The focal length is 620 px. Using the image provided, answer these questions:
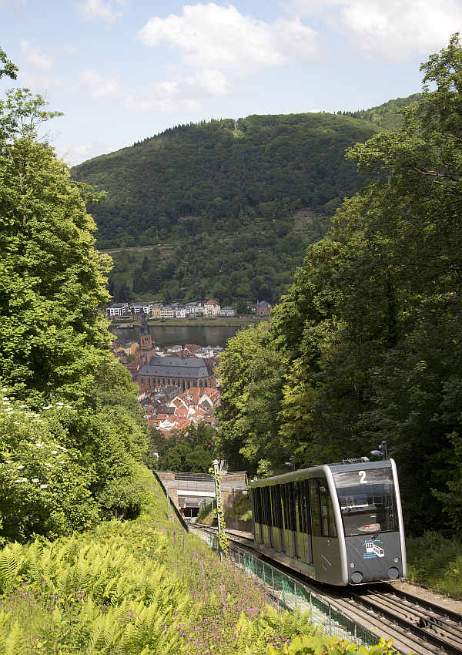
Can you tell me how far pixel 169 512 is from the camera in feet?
116

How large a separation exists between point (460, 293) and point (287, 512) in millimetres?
8533

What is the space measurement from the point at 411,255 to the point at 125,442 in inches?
761

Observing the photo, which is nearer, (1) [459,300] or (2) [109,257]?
(1) [459,300]

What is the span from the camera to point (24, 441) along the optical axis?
13414 mm

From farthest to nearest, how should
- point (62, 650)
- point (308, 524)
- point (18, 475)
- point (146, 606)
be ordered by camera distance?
point (308, 524) → point (18, 475) → point (146, 606) → point (62, 650)

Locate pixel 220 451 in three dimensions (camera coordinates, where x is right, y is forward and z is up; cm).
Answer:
(-98, 5856, -1177)

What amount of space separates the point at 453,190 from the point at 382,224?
2.92 meters

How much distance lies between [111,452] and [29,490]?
34.9 ft

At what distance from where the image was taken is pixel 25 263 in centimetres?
1938

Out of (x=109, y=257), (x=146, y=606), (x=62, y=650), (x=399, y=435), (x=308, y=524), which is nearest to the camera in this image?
(x=62, y=650)

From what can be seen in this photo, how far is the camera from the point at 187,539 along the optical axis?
69.9 ft

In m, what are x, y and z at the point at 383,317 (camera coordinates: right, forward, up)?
(5.86, 23.86, 0.37)

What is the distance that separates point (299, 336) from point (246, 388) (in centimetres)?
2028

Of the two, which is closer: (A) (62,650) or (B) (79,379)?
(A) (62,650)

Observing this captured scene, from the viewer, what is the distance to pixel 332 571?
1456 centimetres

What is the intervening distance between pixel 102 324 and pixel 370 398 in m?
16.4

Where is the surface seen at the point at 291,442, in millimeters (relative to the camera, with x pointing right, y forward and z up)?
(3196, 32719, -6086)

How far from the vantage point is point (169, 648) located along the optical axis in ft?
22.1

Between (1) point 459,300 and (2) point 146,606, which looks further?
(1) point 459,300

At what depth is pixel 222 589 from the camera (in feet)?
33.4

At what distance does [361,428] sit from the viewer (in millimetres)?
25078

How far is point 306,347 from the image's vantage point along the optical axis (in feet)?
97.1
